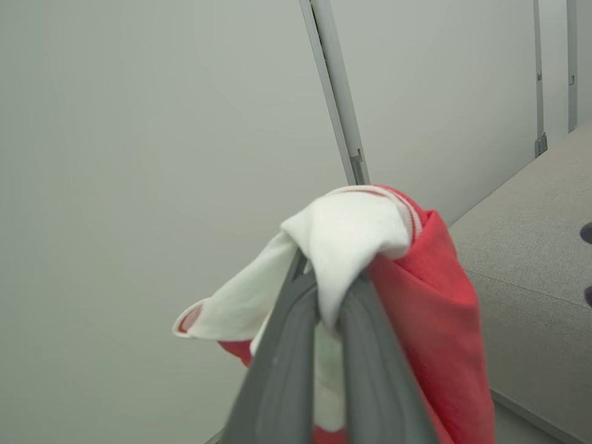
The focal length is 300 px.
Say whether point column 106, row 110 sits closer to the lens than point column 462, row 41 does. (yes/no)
yes
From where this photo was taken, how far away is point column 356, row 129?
0.737 m
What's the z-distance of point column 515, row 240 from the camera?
0.453 m
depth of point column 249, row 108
0.594 m
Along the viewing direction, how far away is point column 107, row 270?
0.529 m
